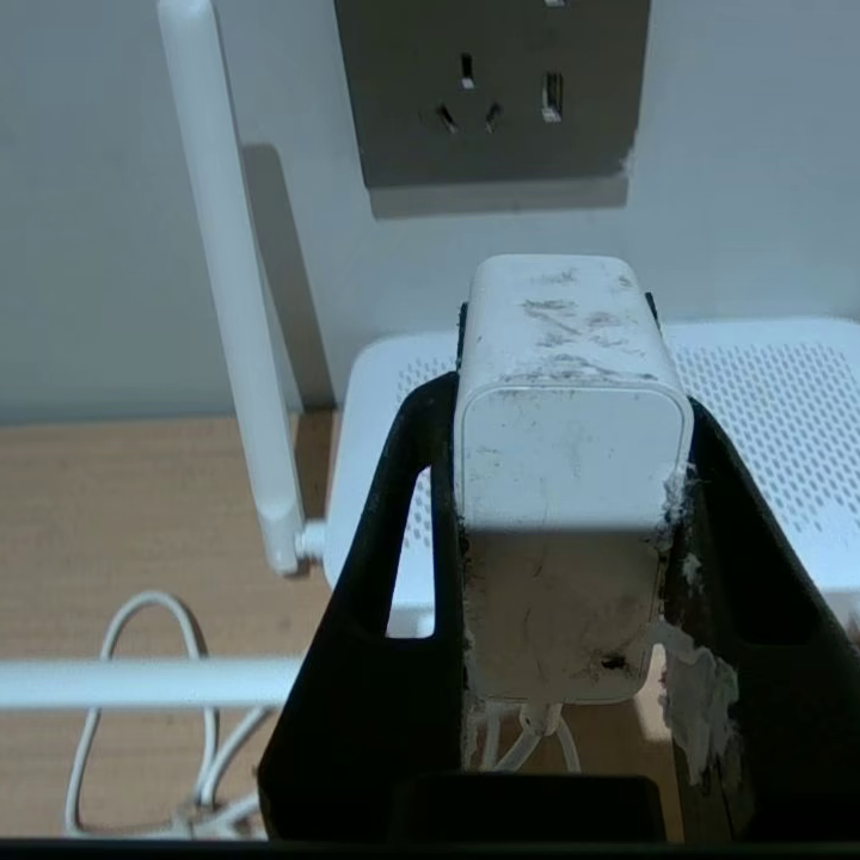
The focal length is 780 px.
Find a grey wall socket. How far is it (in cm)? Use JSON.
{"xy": [490, 88], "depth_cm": 23.1}
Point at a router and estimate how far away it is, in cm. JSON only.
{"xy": [794, 443], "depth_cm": 24.7}
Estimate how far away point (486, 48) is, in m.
0.222
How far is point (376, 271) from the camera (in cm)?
28.3
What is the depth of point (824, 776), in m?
0.065
